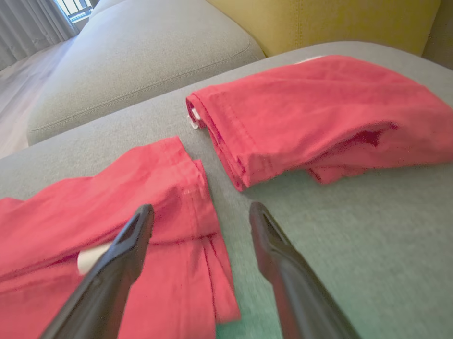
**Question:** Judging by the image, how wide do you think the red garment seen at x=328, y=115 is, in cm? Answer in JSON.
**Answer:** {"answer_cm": 15.4}

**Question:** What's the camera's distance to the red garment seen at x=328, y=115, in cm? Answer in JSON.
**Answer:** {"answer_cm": 14.4}

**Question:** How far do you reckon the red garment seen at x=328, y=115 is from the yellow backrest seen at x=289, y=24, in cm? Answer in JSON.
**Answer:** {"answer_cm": 38.1}

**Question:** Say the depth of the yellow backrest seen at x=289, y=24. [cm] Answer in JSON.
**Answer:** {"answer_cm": 41.5}

